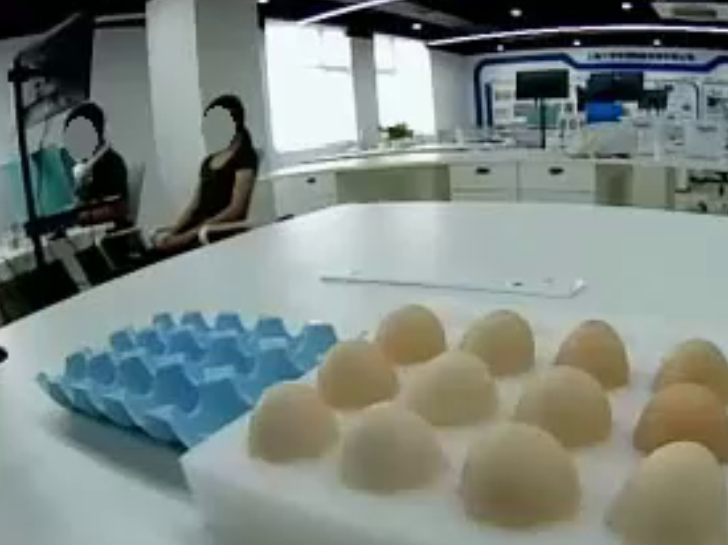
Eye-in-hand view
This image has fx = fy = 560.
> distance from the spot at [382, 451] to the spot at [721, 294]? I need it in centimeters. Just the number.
43.5
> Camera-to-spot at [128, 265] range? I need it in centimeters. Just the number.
258.8
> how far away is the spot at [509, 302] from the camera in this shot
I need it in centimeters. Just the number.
50.0
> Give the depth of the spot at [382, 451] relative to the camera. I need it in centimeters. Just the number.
19.8
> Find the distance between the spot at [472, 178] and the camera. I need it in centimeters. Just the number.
297.1
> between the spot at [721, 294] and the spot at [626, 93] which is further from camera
spot at [626, 93]
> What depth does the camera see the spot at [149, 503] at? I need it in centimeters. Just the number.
25.8
